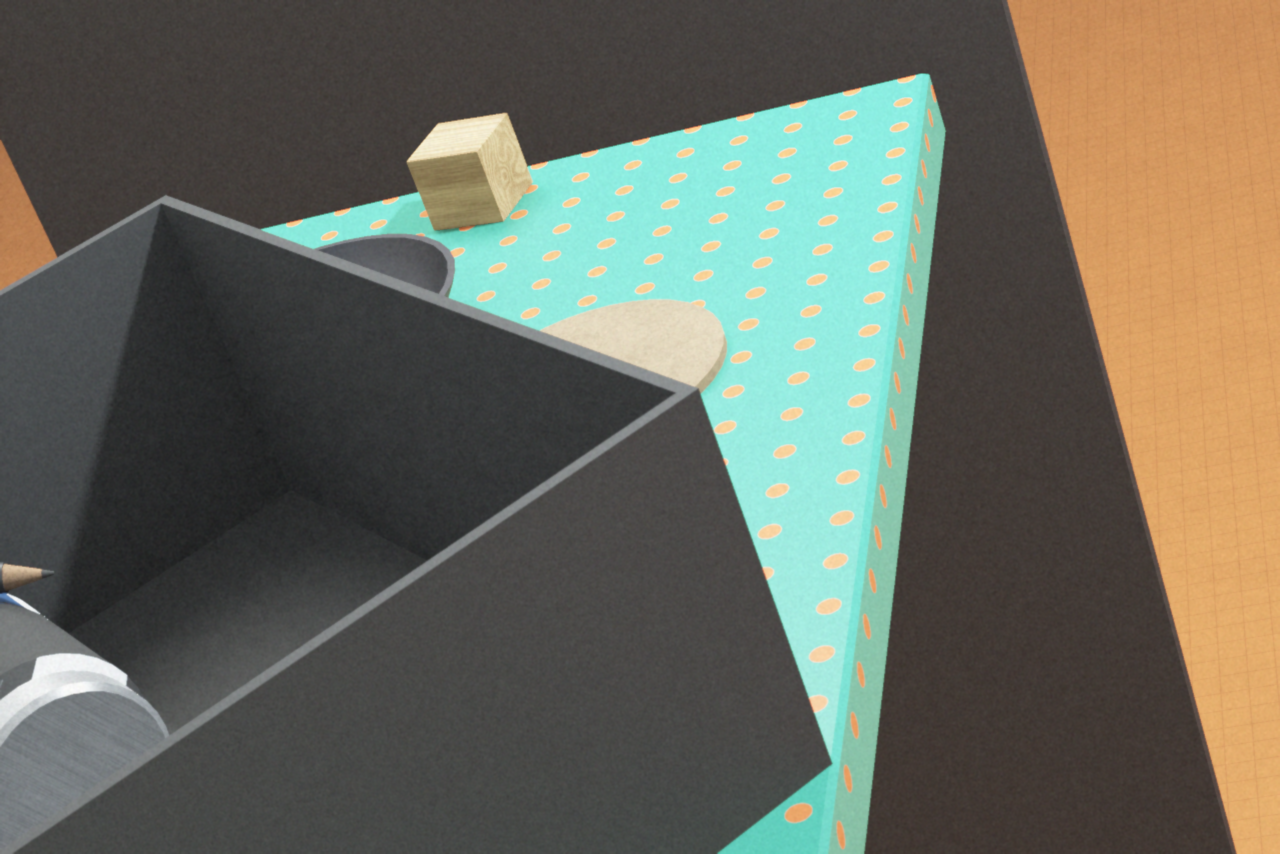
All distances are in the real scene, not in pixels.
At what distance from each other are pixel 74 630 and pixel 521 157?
0.310 m

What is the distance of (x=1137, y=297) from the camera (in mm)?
2742

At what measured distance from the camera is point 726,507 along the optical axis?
2.157ft

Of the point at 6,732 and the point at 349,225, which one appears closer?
the point at 6,732

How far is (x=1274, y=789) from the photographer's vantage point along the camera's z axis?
79.73 inches

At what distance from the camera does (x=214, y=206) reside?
139.3cm

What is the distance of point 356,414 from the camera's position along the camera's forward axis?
2.736 ft

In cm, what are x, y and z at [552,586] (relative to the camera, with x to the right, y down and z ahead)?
(-2.1, 3.8, 63.1)

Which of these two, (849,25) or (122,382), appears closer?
(122,382)

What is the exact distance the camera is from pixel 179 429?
89.7 cm

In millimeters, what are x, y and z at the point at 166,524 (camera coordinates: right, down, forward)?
(-163, 34, 903)

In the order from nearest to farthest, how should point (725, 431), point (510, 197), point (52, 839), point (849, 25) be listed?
point (52, 839) → point (725, 431) → point (510, 197) → point (849, 25)

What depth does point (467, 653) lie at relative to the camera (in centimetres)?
62.1

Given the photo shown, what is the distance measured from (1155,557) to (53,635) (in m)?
0.810

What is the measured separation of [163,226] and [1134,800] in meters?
0.826

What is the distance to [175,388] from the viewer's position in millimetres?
893

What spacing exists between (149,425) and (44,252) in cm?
309.3

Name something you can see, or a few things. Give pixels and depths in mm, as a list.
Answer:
- cube (470, 172): 1071 mm
